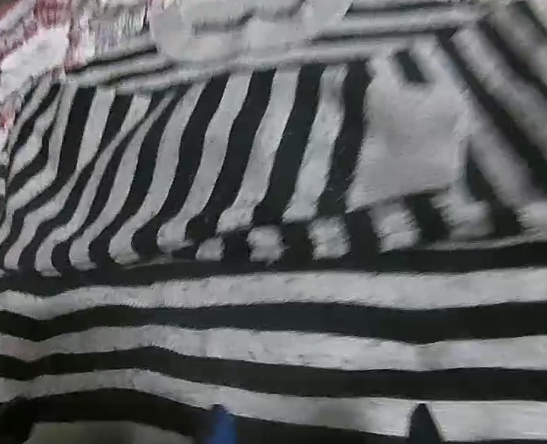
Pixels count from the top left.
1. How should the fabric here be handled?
Pinch a loose edge or fold gently and lift slowly so it doesn't snag or bunch up.
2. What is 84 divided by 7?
It's 12.
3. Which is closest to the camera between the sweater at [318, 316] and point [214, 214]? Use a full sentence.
In the depth comparison of the sweater at [318, 316] and point [214, 214], the closer one is the sweater at [318, 316].
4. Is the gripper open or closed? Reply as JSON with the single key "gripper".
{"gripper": "open"}
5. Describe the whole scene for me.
Striped black-and-white fabric fills most of the view, with some stripes running across and others slanting upward. A plain pale patch sits on the fabric toward the right, and a rounded pale shape is at the top. A bit of reddish and white patterned material shows in the top left corner, and two gripper tips poke in at the bottom.
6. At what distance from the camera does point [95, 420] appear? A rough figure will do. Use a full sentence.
The depth at point [95, 420] is 16 centimetres.
